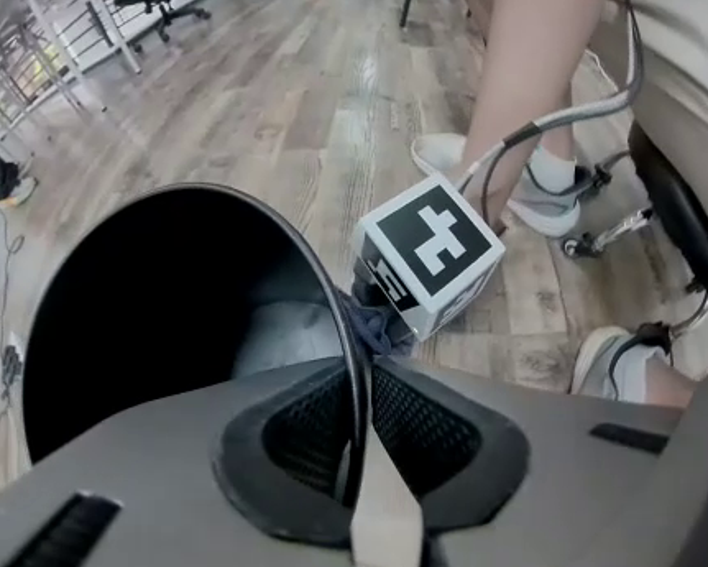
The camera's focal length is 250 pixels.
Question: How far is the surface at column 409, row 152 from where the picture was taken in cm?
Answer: 42.8 centimeters

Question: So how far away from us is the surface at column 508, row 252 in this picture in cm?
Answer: 34.7 centimeters

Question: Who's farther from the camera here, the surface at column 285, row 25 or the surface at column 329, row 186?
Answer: the surface at column 285, row 25

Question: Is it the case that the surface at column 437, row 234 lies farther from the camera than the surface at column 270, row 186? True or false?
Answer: false

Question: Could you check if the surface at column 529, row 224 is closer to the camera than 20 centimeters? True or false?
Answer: false

